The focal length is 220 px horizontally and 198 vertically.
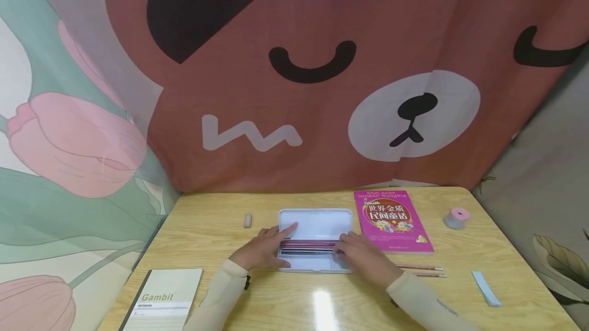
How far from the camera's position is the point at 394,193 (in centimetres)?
71.2

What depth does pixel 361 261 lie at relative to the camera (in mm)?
471

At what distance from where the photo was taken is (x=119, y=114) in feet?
1.793

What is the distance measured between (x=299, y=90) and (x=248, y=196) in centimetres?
44.4

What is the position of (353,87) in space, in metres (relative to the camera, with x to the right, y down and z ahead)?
(0.140, -0.201, 0.500)

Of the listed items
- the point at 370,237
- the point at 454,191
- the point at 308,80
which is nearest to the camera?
the point at 308,80

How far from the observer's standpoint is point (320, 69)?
1.573 ft

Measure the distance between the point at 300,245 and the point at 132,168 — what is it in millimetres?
508

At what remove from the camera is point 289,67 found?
18.95 inches

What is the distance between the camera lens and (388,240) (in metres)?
0.582

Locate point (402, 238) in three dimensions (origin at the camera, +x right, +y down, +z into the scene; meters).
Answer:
(0.297, 0.217, 0.585)

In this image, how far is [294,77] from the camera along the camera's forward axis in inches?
19.48

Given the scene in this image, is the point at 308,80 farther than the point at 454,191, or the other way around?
the point at 454,191

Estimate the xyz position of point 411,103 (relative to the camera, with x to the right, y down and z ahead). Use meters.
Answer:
(0.287, -0.167, 0.525)

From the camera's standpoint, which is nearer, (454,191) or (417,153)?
(417,153)

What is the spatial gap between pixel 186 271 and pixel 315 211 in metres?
0.379

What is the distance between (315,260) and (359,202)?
257mm

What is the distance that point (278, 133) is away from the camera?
0.606 metres

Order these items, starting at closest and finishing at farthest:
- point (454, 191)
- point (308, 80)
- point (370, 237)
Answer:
point (308, 80), point (370, 237), point (454, 191)

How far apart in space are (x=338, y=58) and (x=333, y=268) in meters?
0.544

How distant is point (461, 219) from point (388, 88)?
436 mm

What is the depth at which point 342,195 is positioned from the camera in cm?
72.6
